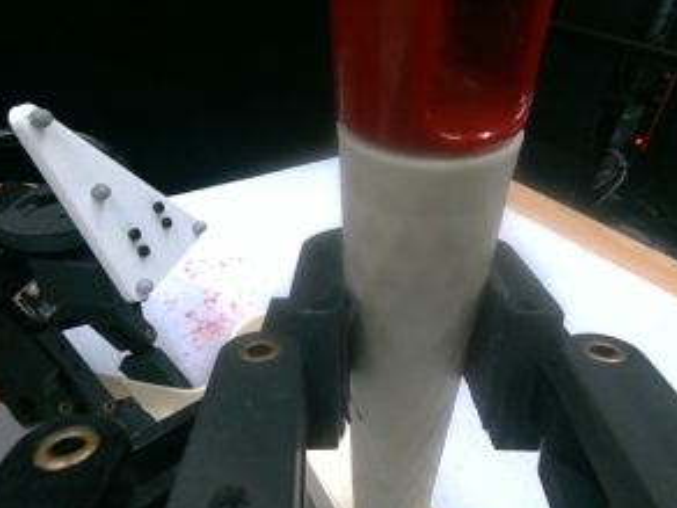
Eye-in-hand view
I want to know how far the point at [661, 321] is from the camera. (Unit: inches) Round it. Just the number.

15

Report the point-to-point distance between the point at [79, 110] and the small hand brush @ [425, 328]. (Unit: inches) Round it. Just the number.

39

What's the depth of the glossy red cap @ [439, 59] in this frame? (Unit: inches) Round it. Just the number.

2

how much farther is the point at [79, 110] compared to the point at [295, 202]
(Unit: inches) Round it. Just the number.

17

Give the depth of the small hand brush @ [425, 328] relative to the camera. (Unit: inches) Round it. Just the number.

3

From this vantage point, how far off is the point at [154, 89]? (Unit: inches) Round it. Just the number.

39

